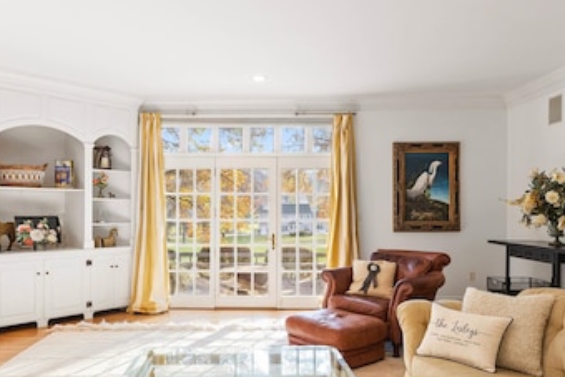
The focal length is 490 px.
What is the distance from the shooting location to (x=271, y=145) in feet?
20.8

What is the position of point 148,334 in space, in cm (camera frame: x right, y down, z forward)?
(-138, 150, 480)

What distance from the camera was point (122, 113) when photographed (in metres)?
5.91

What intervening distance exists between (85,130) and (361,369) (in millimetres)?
3969

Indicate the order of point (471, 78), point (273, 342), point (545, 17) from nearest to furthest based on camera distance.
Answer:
point (545, 17)
point (273, 342)
point (471, 78)

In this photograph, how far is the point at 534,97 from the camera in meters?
5.89

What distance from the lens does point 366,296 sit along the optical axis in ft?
15.9

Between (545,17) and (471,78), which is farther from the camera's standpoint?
(471,78)

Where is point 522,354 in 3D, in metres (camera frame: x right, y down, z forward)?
(1.27, 0.89, 2.67)

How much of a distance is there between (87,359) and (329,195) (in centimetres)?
346

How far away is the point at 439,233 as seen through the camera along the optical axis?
630cm

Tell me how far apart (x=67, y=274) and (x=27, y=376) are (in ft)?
6.14

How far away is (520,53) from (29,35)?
4.28 meters

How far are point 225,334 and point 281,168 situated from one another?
91.7 inches

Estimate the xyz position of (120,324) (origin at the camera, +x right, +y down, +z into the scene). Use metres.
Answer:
(-1.78, 1.49, 5.12)

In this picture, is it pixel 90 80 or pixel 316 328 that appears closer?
pixel 316 328

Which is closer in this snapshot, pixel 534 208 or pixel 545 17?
pixel 545 17

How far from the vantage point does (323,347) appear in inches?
124

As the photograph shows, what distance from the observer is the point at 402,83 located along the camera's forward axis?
562 centimetres

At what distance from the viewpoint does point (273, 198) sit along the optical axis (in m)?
6.26

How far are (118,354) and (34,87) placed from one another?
3.02m

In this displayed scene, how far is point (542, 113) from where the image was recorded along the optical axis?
5.76 meters

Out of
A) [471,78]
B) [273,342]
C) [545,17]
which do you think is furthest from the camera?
[471,78]
